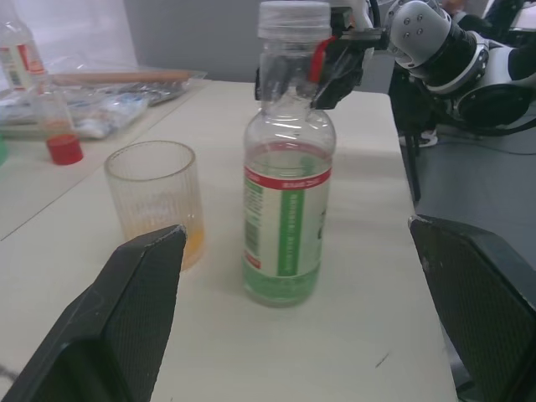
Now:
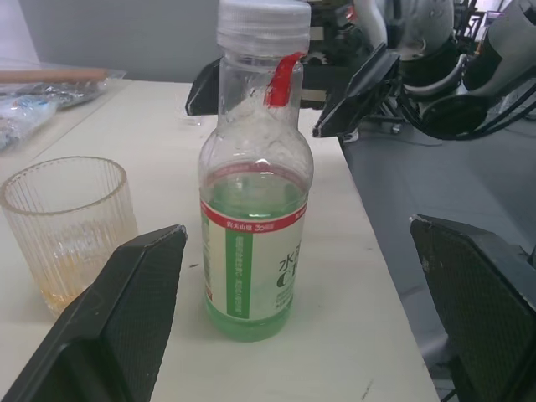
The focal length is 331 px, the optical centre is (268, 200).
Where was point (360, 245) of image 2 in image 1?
[401, 238]
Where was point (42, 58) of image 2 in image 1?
[140, 61]
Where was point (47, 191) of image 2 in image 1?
[136, 166]
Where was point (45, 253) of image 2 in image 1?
[132, 211]
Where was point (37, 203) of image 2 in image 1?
[129, 175]
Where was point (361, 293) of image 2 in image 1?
[393, 279]
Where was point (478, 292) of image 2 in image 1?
on the gripper
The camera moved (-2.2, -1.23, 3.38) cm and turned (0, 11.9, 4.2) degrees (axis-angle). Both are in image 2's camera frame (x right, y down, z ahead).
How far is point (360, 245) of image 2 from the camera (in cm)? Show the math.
Same point in image 1: (401, 238)
Lens distortion: small
Corrected for the turn = (401, 238) rotated by (0, -11.9, -4.2) degrees = (329, 229)
Disparity in x = 329 - 360 = -31 px
Pixels from centre = 329 - 268 = 61 px
Depth = (focal length · move right - pixels from centre · move ahead) / disparity = (331 · (-2.2) - 61 · 3.38) / (-31) = (-728.2 - 206.18) / (-31) = -934.38 / (-31) = 30.1 cm
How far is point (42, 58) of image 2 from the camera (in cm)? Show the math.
Same point in image 1: (140, 61)
Lens distortion: small
Corrected for the turn = (140, 61) rotated by (0, -11.9, -4.2) degrees = (41, 58)
Disparity in x = 41 - 42 = -1 px, too small to triangulate
Estimated depth ≈ 77.5 cm
